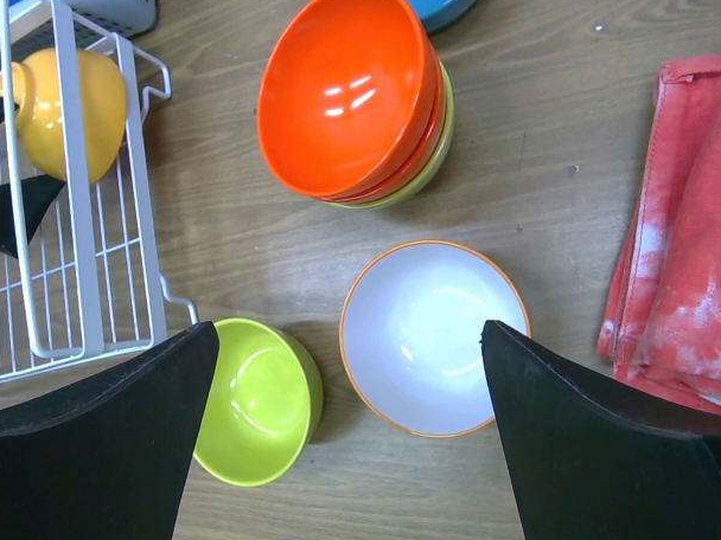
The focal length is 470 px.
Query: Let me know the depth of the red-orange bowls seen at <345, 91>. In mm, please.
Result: 268 millimeters
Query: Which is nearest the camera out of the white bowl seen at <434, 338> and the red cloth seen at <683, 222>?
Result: the red cloth
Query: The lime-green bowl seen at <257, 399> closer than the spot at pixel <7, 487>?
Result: nope
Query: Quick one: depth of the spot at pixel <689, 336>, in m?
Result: 0.197 meters
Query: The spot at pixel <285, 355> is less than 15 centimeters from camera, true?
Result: nope
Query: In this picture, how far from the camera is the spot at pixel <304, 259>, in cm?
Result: 36.1 centimeters
